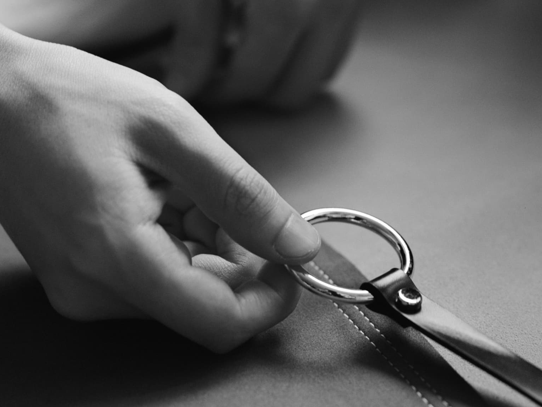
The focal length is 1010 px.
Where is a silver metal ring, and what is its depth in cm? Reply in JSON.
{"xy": [361, 222], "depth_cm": 37.7}
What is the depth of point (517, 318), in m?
0.376
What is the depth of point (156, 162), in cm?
33.5
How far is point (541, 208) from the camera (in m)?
0.437
